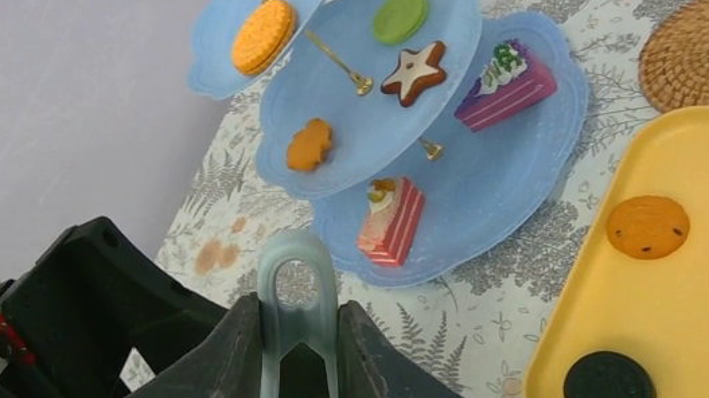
> If the robot grabbed the blue tier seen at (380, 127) when it meant to grab the dark round cookie seen at (606, 382), did it err to the left or right?
a) left
b) right
a
> If the blue tier's image x-coordinate (increasing rightward) were mistakenly reported using the orange cookie seen at (649, 222)'s, would the value be too large or too small?
a) too large
b) too small
a
> If the robot collected items in top-down order as shown in the photo, which of the blue tier or the dark round cookie seen at (606, 382) would be collected later?
a) the blue tier
b) the dark round cookie
b
> Say someone nudges the dark round cookie seen at (606, 382) straight away from the middle of the picture. Would it slide left or right?
a) right
b) left
a
